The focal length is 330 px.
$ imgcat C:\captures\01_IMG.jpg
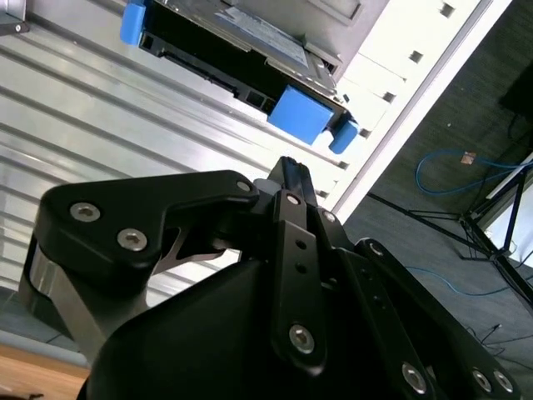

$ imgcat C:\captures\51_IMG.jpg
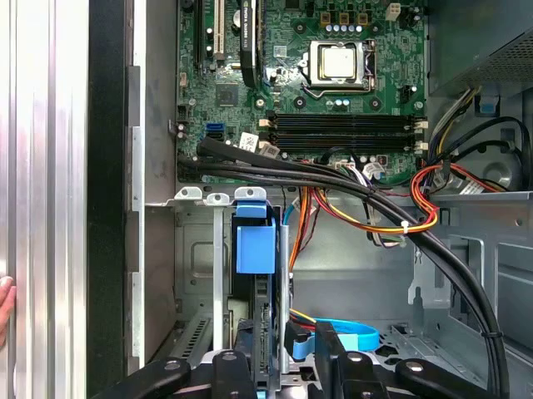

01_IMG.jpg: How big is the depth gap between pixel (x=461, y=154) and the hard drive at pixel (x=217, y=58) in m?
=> 1.061 m.
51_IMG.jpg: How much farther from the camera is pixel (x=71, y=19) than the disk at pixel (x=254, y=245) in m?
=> 0.157 m.
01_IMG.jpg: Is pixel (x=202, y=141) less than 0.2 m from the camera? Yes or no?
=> No.
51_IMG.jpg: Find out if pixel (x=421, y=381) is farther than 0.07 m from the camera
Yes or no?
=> Yes.
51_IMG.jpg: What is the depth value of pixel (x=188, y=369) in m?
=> 0.103 m.
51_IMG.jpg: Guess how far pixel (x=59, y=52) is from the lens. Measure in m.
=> 0.337 m.
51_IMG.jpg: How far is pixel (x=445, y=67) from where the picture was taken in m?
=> 0.306 m.
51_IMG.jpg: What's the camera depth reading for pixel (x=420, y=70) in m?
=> 0.327 m.
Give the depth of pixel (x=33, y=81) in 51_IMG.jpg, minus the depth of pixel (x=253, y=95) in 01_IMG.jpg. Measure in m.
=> 0.178 m.
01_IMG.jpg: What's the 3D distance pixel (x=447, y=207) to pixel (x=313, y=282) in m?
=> 1.449 m.
